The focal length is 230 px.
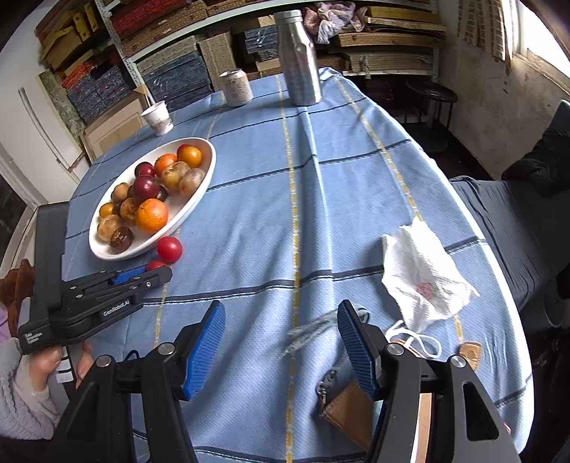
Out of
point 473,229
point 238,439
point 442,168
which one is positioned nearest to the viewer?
point 238,439

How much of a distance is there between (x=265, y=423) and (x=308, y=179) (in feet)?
0.852

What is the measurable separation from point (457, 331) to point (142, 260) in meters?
0.366

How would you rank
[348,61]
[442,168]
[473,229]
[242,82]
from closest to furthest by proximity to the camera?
[473,229], [242,82], [348,61], [442,168]

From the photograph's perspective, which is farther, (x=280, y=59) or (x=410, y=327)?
(x=280, y=59)

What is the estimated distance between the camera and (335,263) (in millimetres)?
210

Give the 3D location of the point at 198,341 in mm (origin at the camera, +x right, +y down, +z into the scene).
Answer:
(-35, 44, 79)

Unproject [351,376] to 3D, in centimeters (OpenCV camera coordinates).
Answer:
(5.2, 11.1, 14.5)

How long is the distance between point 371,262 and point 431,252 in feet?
0.193

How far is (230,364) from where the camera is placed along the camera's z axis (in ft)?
0.543

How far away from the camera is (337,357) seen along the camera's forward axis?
0.157m

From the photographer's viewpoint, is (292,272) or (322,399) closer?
(322,399)

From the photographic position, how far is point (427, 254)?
6.98 inches

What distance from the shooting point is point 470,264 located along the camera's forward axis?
0.541 ft

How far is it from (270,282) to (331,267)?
0.058 metres

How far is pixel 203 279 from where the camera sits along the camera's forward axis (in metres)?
0.230

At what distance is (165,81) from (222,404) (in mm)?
1554

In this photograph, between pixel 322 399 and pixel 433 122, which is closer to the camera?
pixel 322 399

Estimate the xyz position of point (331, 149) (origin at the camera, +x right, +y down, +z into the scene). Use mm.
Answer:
(67, -119, 311)

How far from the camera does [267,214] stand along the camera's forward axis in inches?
10.34

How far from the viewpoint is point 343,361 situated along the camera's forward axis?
155mm

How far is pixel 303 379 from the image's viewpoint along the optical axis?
147mm

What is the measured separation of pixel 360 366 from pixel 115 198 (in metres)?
0.395
